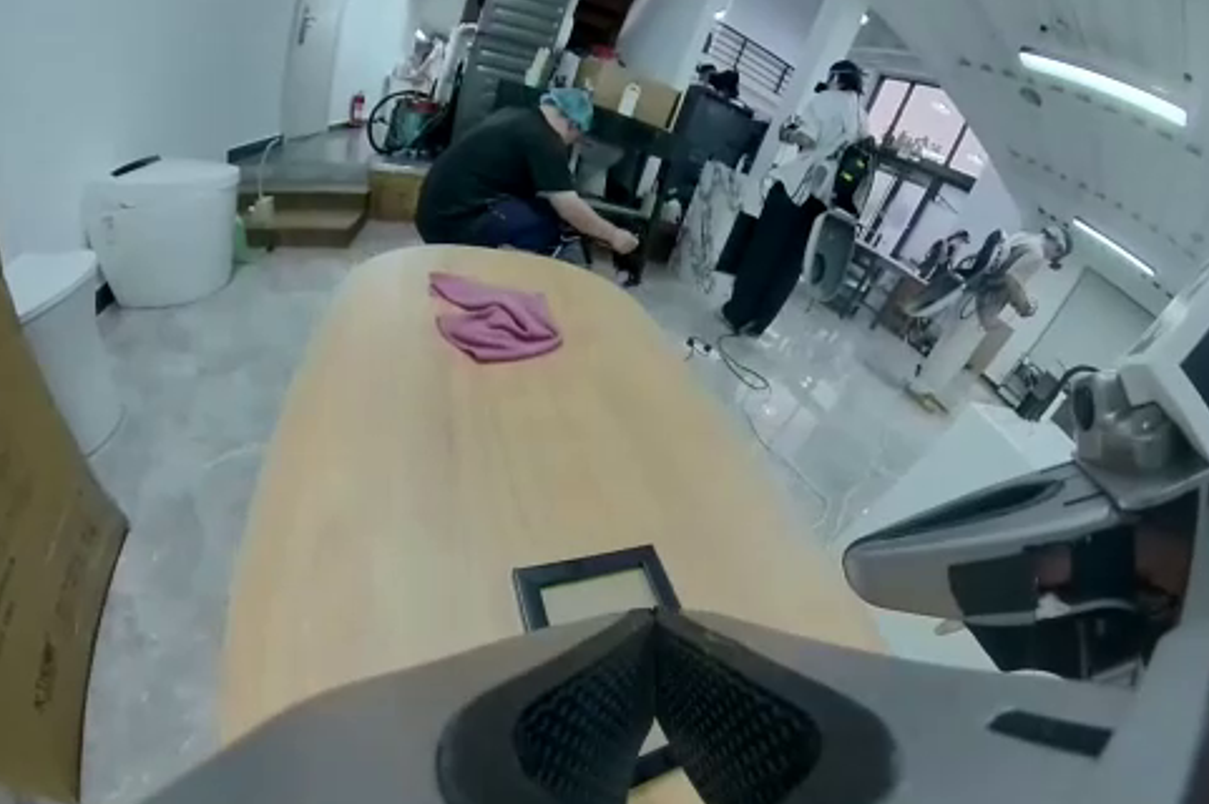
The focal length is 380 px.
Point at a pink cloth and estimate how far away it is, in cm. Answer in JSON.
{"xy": [493, 322], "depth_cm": 44.9}
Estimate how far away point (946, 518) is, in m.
0.122
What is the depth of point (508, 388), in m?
0.395
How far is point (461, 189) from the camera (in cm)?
111.1
